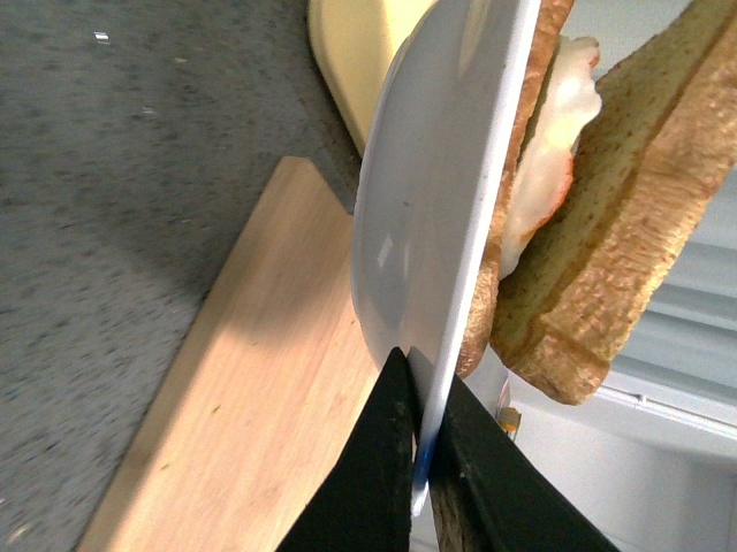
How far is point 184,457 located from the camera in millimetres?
182

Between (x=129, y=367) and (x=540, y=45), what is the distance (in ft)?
0.520

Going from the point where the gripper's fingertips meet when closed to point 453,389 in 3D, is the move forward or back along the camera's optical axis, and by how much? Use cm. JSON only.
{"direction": "back", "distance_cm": 1.9}

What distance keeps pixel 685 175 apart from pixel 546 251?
35mm

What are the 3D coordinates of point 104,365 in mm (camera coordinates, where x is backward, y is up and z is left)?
(-153, -28, 88)

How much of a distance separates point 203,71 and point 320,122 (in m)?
0.081

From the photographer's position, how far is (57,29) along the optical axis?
0.120 metres

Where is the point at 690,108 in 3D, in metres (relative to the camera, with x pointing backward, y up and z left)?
(-0.099, 0.038, -0.070)

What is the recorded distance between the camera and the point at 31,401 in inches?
5.28

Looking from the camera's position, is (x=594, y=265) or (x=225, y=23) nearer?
(x=594, y=265)

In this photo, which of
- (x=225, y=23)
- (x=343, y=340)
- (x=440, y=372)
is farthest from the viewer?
(x=343, y=340)

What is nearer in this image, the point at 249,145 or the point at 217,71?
the point at 217,71

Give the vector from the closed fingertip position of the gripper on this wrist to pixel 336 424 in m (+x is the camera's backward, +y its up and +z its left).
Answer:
(-0.211, -0.078, 0.031)

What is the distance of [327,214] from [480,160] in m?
0.175

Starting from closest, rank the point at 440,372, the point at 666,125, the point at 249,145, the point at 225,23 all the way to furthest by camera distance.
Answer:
the point at 440,372 < the point at 666,125 < the point at 225,23 < the point at 249,145

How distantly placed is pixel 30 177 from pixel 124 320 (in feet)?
0.178

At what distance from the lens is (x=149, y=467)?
0.166 meters

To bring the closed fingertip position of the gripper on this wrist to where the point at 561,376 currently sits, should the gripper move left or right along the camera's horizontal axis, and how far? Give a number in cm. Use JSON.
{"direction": "right", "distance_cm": 3.6}

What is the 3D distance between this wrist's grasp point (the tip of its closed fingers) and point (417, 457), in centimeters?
2.6

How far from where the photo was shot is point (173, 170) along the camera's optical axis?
0.530 feet

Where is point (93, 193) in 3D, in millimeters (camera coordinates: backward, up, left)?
(-137, 27, 82)

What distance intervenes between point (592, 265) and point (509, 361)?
0.032 meters

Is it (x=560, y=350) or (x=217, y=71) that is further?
(x=217, y=71)

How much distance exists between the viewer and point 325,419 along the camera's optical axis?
29.5 cm

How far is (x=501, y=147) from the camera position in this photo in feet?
0.220

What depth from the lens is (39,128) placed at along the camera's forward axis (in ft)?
0.395

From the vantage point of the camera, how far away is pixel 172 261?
16.9 cm
